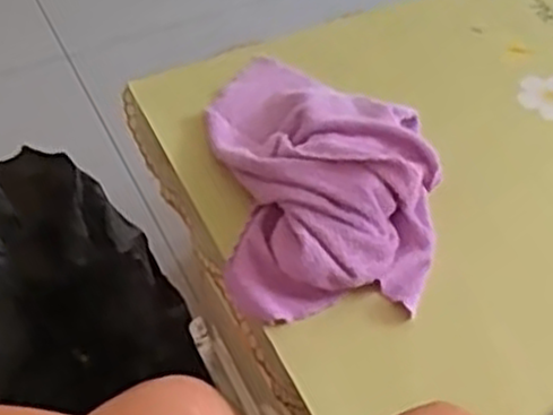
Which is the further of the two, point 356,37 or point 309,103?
point 356,37

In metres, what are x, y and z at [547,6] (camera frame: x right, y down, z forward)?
(0.265, -0.197, 0.820)

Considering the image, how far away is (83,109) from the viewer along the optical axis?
1.430 m

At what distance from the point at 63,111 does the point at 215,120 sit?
0.804m

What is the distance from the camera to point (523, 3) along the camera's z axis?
2.700 ft

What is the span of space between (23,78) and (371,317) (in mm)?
1062

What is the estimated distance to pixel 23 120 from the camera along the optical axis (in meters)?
1.411

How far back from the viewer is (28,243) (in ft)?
3.454

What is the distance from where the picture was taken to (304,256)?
0.575 metres

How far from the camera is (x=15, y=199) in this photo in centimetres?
108.9

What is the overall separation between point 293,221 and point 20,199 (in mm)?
593

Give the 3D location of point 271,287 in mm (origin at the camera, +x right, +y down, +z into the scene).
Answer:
(-3, 54, 580)

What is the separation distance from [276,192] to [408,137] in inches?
4.41

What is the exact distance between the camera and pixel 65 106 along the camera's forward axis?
56.11 inches

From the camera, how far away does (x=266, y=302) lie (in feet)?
1.895

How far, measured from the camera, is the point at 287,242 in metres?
0.590

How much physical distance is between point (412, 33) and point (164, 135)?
247mm

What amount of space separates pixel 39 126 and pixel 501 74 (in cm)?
88.9

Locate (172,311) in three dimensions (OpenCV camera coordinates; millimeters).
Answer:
(-130, 131, 1086)
